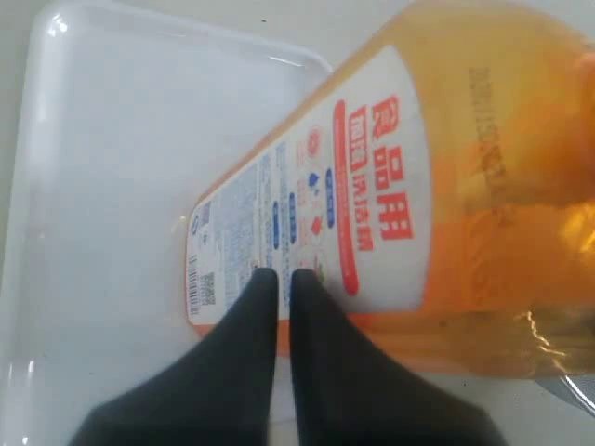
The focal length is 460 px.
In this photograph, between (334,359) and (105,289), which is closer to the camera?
(334,359)

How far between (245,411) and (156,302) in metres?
0.22

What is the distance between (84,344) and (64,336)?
1.0 cm

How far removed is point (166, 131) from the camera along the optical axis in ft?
0.98

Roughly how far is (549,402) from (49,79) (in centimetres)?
41.7

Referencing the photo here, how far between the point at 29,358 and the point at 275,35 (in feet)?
0.90

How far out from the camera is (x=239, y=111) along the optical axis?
1.069ft

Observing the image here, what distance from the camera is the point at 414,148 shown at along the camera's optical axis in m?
0.10

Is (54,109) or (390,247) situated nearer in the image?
(390,247)

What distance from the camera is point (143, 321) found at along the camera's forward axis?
0.26 meters

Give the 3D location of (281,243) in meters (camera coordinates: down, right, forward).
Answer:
(0.014, -0.005, 0.155)

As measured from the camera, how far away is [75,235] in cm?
25.5

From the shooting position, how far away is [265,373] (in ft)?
0.23

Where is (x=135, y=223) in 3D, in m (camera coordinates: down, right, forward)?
(0.012, -0.094, 0.270)

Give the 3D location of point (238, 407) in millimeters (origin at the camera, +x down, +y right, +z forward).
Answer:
(26, -7, 58)

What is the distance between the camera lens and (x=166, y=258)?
0.890 ft

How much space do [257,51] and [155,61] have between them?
3.11 inches

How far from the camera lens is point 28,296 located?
0.775 feet

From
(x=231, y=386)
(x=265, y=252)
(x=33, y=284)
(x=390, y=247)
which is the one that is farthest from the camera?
(x=33, y=284)

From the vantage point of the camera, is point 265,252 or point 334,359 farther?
point 265,252

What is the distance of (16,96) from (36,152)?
3.8cm

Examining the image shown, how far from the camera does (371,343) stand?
83mm

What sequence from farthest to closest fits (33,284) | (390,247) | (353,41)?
(353,41) → (33,284) → (390,247)
